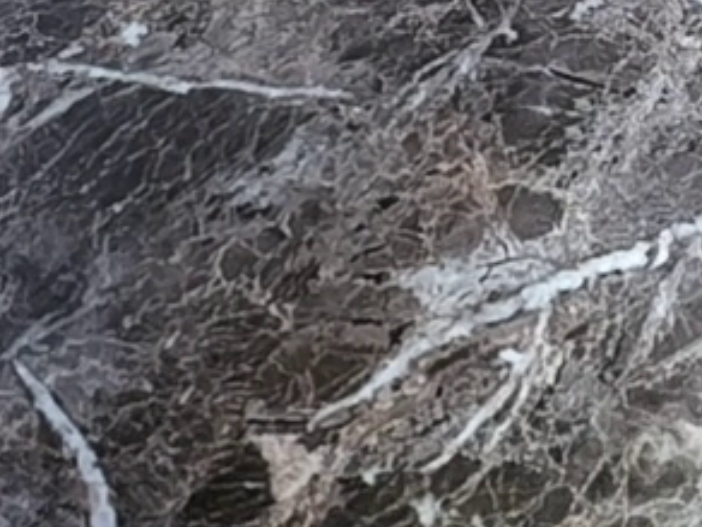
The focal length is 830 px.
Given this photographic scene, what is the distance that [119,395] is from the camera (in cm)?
16.8

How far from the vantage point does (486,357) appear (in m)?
0.181

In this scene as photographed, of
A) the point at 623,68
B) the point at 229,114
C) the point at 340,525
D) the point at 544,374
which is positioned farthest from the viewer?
the point at 623,68

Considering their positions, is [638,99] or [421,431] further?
[638,99]

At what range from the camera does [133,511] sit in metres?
0.157

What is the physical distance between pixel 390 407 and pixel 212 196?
6.6 centimetres

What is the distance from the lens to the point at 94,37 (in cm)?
21.5

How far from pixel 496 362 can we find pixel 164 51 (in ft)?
0.391

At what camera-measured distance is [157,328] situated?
0.176m

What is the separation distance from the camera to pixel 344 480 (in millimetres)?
165

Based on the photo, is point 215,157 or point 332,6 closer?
point 215,157

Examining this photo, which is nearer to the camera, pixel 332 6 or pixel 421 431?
pixel 421 431

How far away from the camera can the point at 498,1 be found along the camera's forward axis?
0.778 feet

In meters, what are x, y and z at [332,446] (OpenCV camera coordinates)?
(-0.003, 0.038, 0.168)

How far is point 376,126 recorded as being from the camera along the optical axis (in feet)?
0.685

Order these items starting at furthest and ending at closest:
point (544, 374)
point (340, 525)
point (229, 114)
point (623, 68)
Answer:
point (623, 68) → point (229, 114) → point (544, 374) → point (340, 525)

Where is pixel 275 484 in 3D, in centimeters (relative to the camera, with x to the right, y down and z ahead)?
(-1.4, 4.5, 16.3)

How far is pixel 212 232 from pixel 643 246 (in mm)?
106

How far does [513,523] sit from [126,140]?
5.04 inches

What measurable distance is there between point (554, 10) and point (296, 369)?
137mm

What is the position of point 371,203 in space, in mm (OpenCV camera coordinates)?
(5, -14, 197)

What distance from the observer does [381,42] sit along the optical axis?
0.735ft
